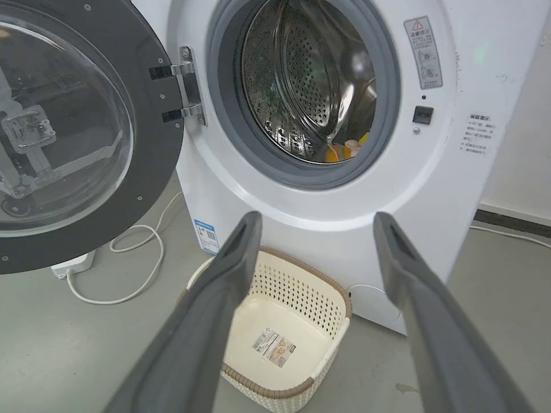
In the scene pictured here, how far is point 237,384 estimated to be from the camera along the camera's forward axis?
462mm

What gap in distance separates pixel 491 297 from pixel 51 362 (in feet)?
3.356

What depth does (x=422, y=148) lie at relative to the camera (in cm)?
36.9

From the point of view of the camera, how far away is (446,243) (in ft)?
1.315

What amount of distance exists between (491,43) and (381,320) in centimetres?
52.6

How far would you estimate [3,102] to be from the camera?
358 millimetres

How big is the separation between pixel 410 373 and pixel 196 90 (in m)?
0.685

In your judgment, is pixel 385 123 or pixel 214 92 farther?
pixel 214 92

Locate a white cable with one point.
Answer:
[163,252]

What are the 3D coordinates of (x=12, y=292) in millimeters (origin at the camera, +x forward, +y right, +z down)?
(817, -712, 235)

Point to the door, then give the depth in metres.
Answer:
(36, 126), 0.382 metres

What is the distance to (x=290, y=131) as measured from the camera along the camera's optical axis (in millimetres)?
836

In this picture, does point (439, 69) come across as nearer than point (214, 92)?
Yes

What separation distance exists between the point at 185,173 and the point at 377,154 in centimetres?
44.7

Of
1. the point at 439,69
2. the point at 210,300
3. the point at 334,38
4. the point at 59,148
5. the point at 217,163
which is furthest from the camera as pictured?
the point at 334,38

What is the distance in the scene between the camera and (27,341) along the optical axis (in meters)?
0.687

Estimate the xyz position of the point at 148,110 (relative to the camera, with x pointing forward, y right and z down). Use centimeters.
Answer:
(50.3, -21.4, -16.3)

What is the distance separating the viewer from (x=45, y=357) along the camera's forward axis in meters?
0.651

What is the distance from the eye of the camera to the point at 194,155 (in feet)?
2.053
